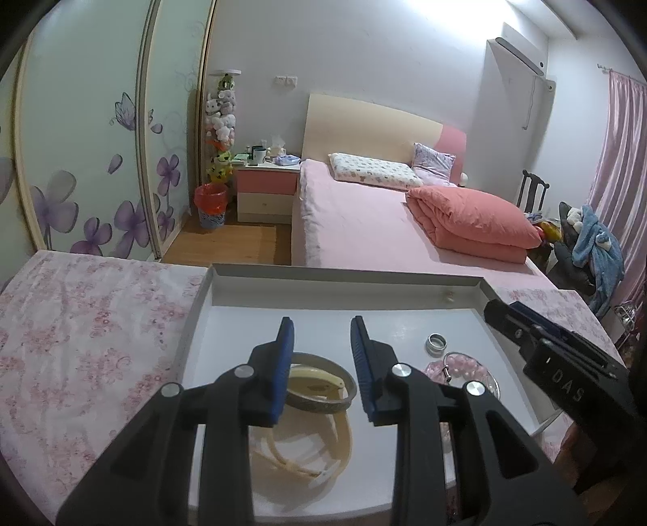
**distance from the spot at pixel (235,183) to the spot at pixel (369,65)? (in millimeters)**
1446 mm

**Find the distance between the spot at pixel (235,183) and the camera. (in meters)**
1.757 m

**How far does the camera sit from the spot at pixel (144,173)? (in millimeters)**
1024 mm

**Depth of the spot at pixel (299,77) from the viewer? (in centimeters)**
152.5 cm

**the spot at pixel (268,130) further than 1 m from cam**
yes

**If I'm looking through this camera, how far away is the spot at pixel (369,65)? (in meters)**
1.492 m

